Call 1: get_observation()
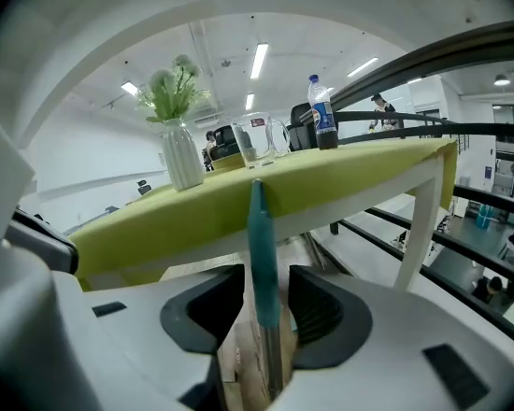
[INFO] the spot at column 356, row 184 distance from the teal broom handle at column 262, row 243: 4 inches
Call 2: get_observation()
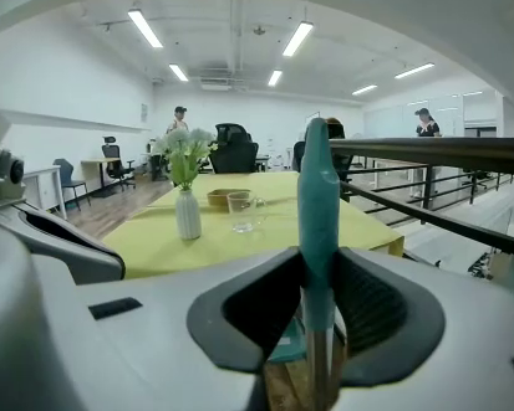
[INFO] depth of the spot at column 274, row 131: 223 inches
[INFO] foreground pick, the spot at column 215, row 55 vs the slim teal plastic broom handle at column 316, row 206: The slim teal plastic broom handle at column 316, row 206
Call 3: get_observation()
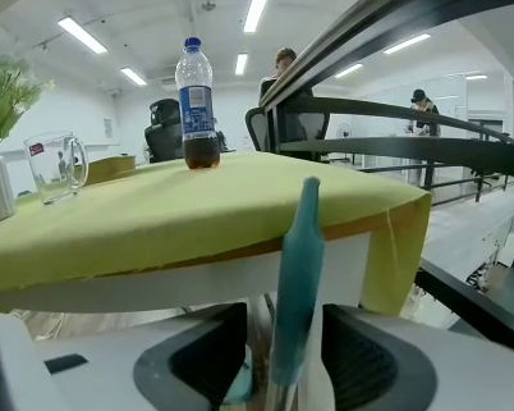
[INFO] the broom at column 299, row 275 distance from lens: 4 inches
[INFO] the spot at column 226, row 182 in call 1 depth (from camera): 4 inches
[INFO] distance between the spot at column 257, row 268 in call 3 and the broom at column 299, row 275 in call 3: 1 inch
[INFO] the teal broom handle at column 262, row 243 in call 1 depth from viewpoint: 4 inches
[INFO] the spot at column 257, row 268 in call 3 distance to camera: 4 inches
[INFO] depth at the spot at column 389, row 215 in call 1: 18 inches
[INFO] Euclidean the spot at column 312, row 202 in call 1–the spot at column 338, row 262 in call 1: 35 inches
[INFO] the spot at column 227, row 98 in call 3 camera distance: 213 inches
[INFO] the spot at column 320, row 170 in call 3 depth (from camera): 7 inches
